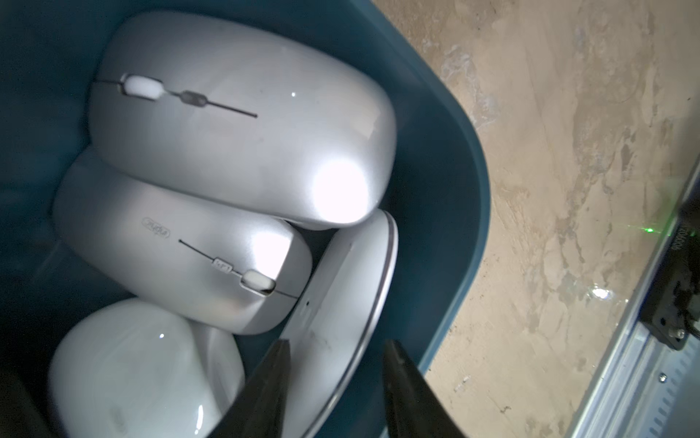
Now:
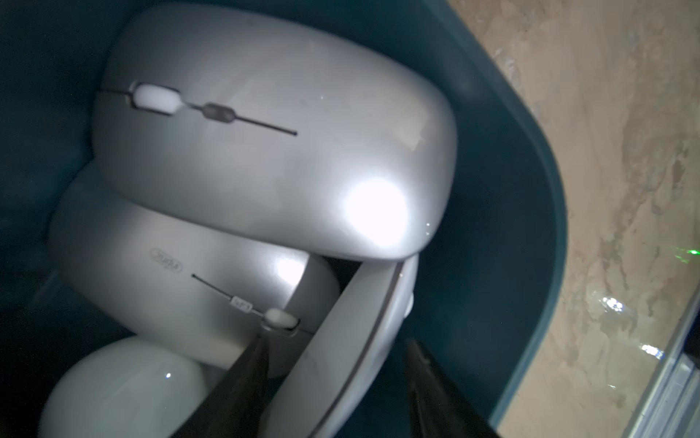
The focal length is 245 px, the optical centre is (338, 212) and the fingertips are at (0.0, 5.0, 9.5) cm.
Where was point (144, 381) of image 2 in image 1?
[144, 339]
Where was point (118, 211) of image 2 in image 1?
[115, 187]
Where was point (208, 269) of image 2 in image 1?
[193, 235]
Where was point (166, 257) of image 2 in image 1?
[155, 225]
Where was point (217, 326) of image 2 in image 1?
[203, 287]
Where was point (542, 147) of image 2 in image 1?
[469, 132]
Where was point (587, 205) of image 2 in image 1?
[541, 186]
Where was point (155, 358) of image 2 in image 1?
[152, 317]
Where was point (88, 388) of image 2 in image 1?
[93, 342]
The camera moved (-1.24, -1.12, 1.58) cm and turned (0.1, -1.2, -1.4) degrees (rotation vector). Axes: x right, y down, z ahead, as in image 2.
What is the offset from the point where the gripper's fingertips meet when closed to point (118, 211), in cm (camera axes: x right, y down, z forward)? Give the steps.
Match in image 1: (115, 187)
Lens distortion: small
With the camera's turn undone = (115, 187) rotated by (-0.1, 1.2, 1.4) degrees = (125, 183)
Disparity in y = 183 − 211 = -28 px
Pixels from centre = 183 − 212 = -29 px
Depth = (focal length × move down − pixels from centre × move ahead) ÷ disparity = (245 × (-1.12) − (-29) × 1.58) ÷ (-28) = (-274.4 − (-45.82)) ÷ (-28) = -228.58 ÷ (-28) = 8.2 cm
Right of the camera = (x − centre x) × depth ÷ focal length = (118 − 338) × 8.2 ÷ 245 = -7.4 cm
Down from the camera = (y − centre y) × depth ÷ focal length = (211 − 212) × 8.2 ÷ 245 = 0.0 cm
From the fingertips = (right, down, depth) − fingertips = (-7.4, 0.0, 8.2) − (0.0, 5.0, 9.5) = (-7.4, -5.0, -1.3) cm
Would the fingertips close on that exact spot? no
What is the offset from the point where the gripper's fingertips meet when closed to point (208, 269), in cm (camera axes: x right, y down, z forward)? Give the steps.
Match in image 1: (193, 235)
Lens distortion: small
With the camera's turn undone = (193, 235) rotated by (-0.1, 1.2, 1.4) degrees = (199, 232)
Disparity in y = 232 − 269 = -37 px
Pixels from centre = 232 − 212 = 20 px
Depth = (focal length × move down − pixels from centre × move ahead) ÷ disparity = (245 × (-1.12) − 20 × 1.58) ÷ (-37) = (-274.4 − 31.6) ÷ (-37) = -306 ÷ (-37) = 8.3 cm
Right of the camera = (x − centre x) × depth ÷ focal length = (208 − 338) × 8.3 ÷ 245 = -4.4 cm
Down from the camera = (y − centre y) × depth ÷ focal length = (269 − 212) × 8.3 ÷ 245 = 1.9 cm
From the fingertips = (right, down, depth) − fingertips = (-4.4, 1.9, 8.3) − (0.0, 5.0, 9.5) = (-4.4, -3.1, -1.2) cm
Would the fingertips close on that exact spot? no
